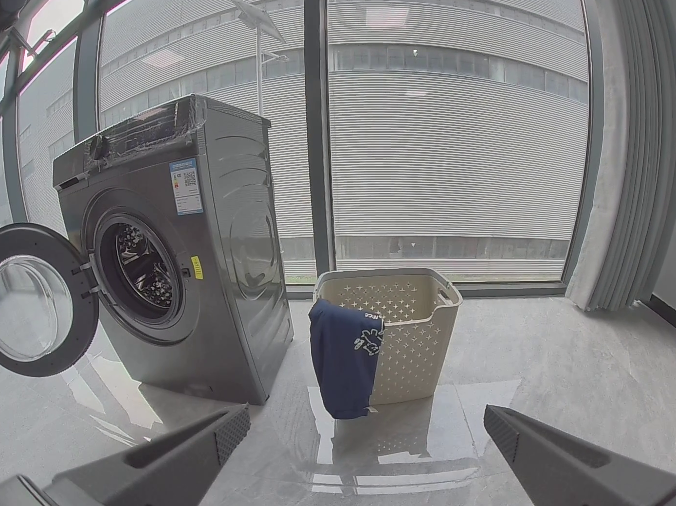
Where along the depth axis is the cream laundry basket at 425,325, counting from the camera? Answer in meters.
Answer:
0.597
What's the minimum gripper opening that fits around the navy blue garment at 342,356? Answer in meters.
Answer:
0.158
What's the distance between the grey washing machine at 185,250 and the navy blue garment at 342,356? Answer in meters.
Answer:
0.423
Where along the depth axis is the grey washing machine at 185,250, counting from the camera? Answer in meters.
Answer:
0.484
